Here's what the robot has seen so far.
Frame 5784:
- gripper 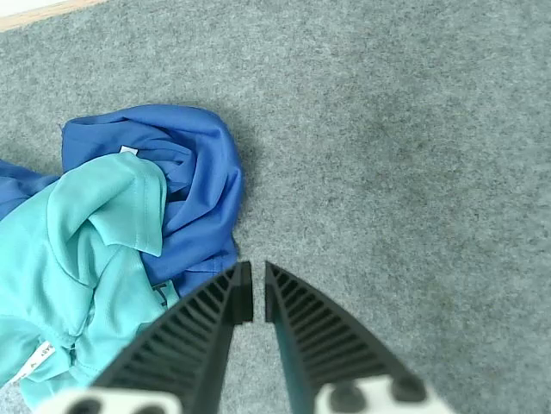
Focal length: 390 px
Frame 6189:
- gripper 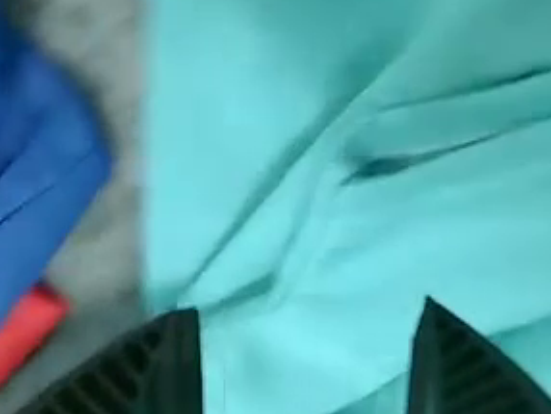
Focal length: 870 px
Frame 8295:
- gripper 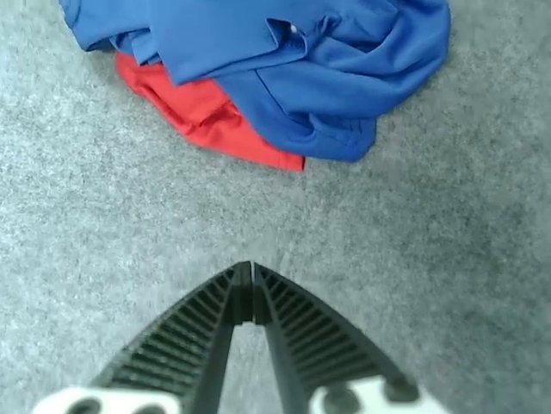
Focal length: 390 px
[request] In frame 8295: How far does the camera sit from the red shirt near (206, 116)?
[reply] ~267 mm
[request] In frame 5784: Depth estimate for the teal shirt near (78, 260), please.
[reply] ~237 mm
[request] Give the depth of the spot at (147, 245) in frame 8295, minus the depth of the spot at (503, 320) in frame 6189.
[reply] 88 mm
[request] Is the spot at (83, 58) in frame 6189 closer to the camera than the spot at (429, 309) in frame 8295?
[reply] Yes
